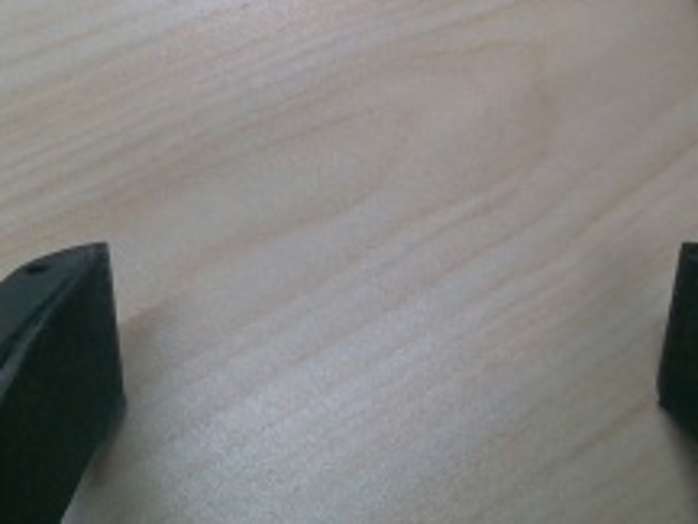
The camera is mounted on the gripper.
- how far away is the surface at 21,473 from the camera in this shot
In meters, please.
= 0.070
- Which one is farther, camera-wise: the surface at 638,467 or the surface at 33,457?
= surface at 638,467
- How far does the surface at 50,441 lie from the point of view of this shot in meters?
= 0.076
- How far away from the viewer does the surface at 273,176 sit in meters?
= 0.136
